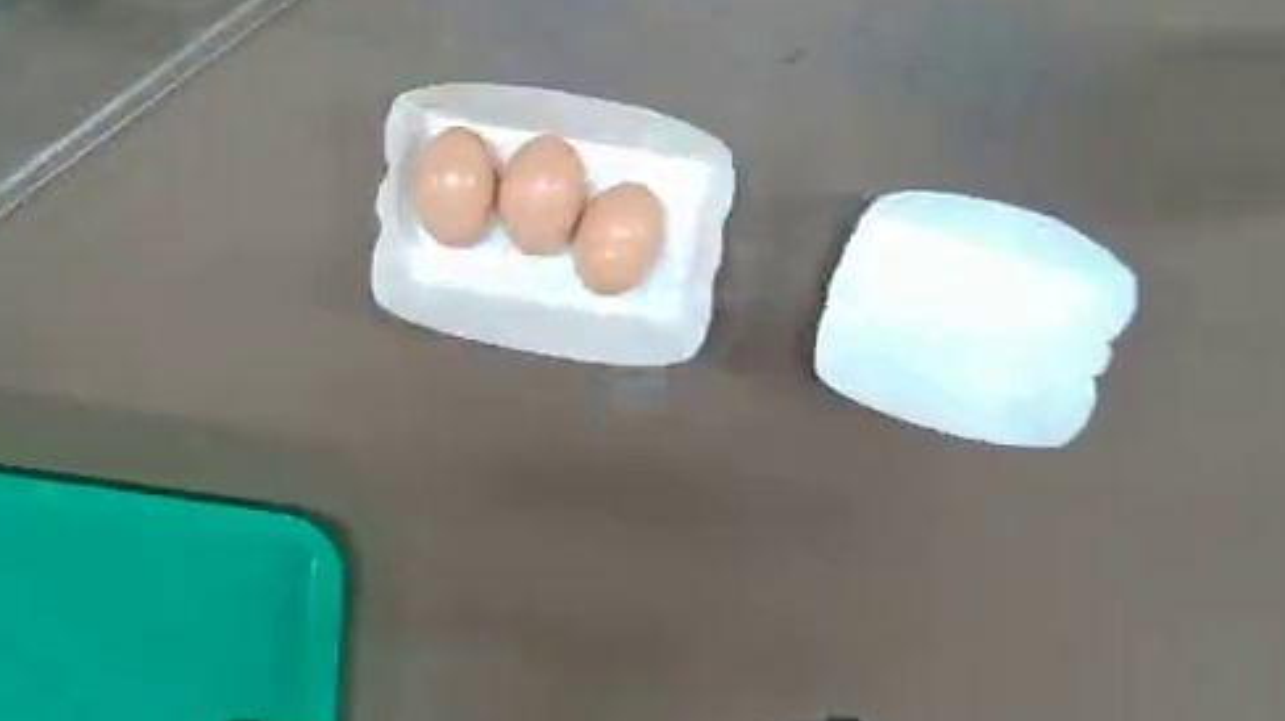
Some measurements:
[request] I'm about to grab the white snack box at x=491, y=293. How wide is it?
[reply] 0.177 meters.
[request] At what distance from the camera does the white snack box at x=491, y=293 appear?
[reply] 0.536 meters.
